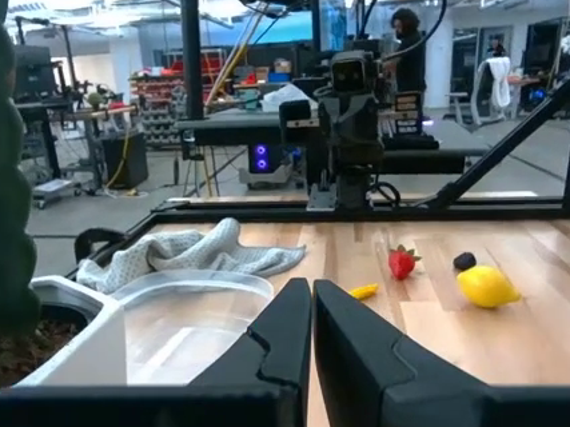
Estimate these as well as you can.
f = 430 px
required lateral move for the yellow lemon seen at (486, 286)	Right.
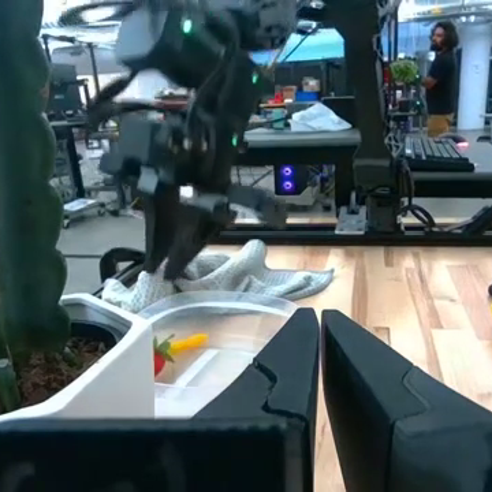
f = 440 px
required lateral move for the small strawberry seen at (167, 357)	Left.
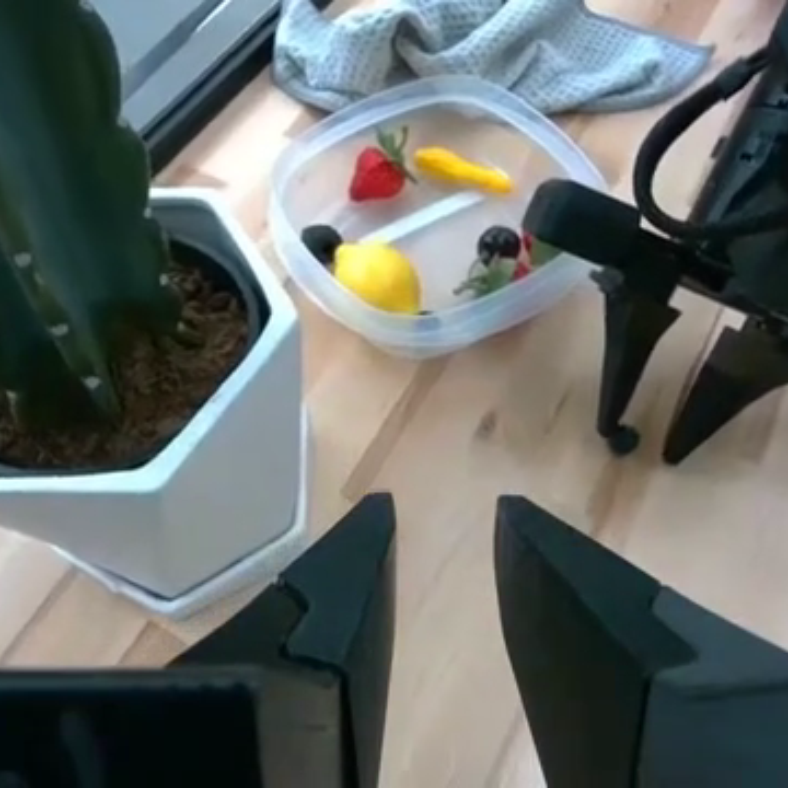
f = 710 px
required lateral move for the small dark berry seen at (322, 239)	Left.
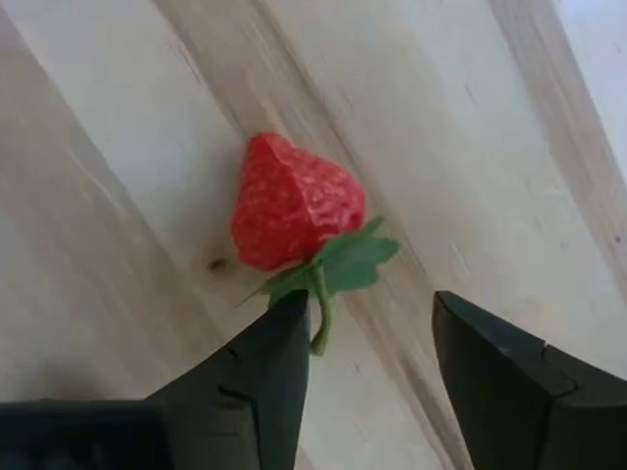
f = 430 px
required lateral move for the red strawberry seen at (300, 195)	Left.
